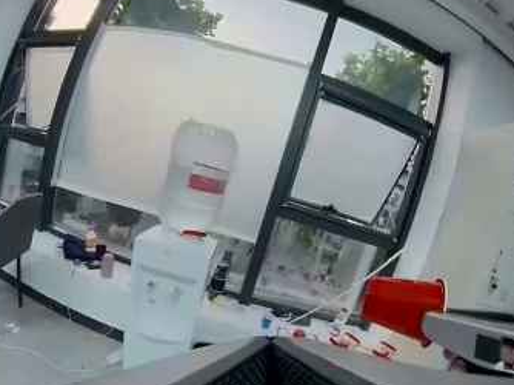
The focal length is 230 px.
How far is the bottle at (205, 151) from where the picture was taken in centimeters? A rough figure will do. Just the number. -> 82
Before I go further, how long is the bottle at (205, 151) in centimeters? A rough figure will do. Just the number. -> 42
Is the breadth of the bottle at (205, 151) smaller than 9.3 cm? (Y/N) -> N
